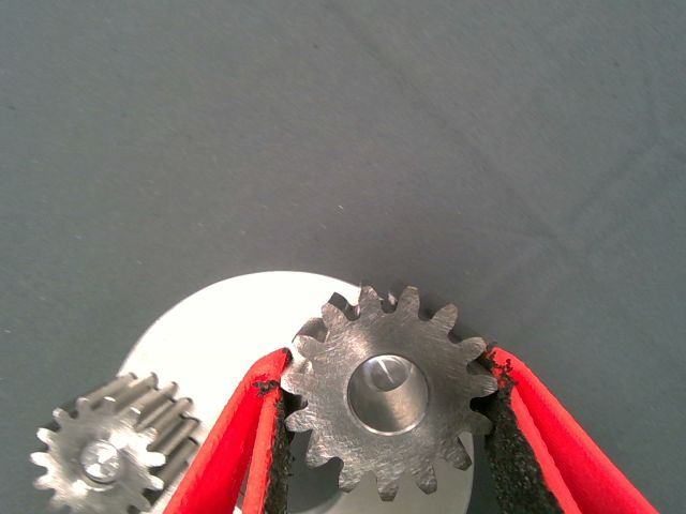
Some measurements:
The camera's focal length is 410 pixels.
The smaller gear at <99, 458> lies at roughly 13.1 cm from the camera.
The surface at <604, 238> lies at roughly 15.8 cm from the camera.
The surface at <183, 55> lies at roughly 16.3 cm from the camera.
